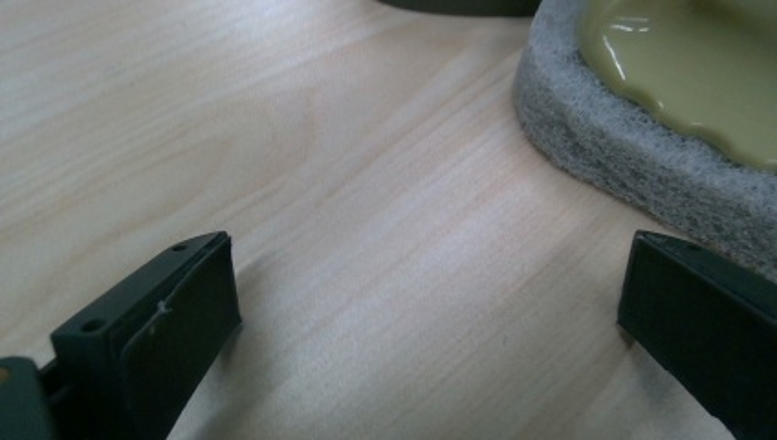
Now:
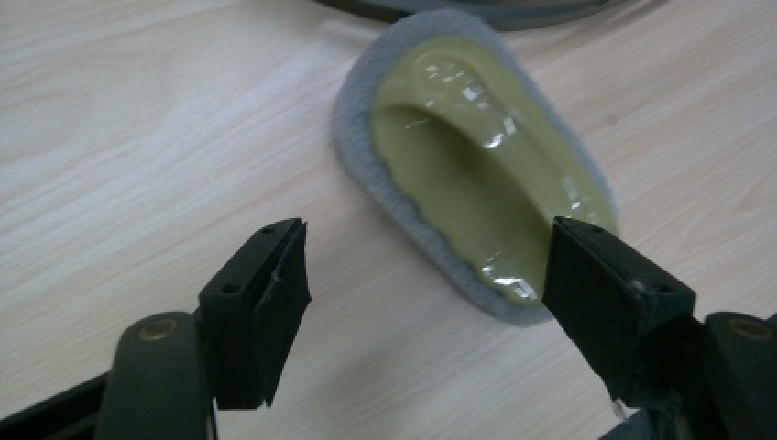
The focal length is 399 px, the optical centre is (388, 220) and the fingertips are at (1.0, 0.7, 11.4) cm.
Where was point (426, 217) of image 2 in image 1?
[741, 154]
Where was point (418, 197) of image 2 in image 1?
[712, 123]
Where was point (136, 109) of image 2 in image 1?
[279, 146]
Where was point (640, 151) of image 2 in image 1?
out of view
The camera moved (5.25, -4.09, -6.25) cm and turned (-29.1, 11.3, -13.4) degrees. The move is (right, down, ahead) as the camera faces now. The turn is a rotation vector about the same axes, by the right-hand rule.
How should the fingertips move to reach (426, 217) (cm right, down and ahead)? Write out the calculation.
Same point in image 1: (741, 154)
Lens distortion: small
Without the rotation = (741, 154) rotated by (29.1, -11.3, 13.4) degrees = (693, 24)
Disparity in x = 693 - 426 = 267 px
Pixels from centre = 693 - 388 = 305 px
Depth = (focal length * move right - pixels from centre * move ahead) / disparity = (399 * 5.25 - 305 * (-6.25)) / 267 = (2094.75 - (-1906.25)) / 267 = 4001 / 267 = 15.0 cm
Right of the camera = (x - centre x) * depth / focal length = (426 - 388) * 15.0 / 399 = 1.4 cm
Down from the camera = (y - centre y) * depth / focal length = (217 - 220) * 15.0 / 399 = -0.1 cm
From the fingertips = (right, down, depth) - fingertips = (1.4, -0.1, 15.0) - (1.0, 0.7, 11.4) = (0.4, -0.8, 3.6) cm
Is that point where the fingertips would close? no
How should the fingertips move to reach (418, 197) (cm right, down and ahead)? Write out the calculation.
Same point in image 1: (712, 123)
Lens distortion: small
Without the rotation = (712, 123) rotated by (29.1, -11.3, 13.4) degrees = (689, -20)
Disparity in x = 689 - 418 = 271 px
Pixels from centre = 689 - 388 = 301 px
Depth = (focal length * move right - pixels from centre * move ahead) / disparity = (399 * 5.25 - 301 * (-6.25)) / 271 = (2094.75 - (-1881.25)) / 271 = 3976 / 271 = 14.7 cm
Right of the camera = (x - centre x) * depth / focal length = (418 - 388) * 14.7 / 399 = 1.1 cm
Down from the camera = (y - centre y) * depth / focal length = (197 - 220) * 14.7 / 399 = -0.8 cm
From the fingertips = (right, down, depth) - fingertips = (1.1, -0.8, 14.7) - (1.0, 0.7, 11.4) = (0.1, -1.5, 3.3) cm
Is that point where the fingertips would close? no
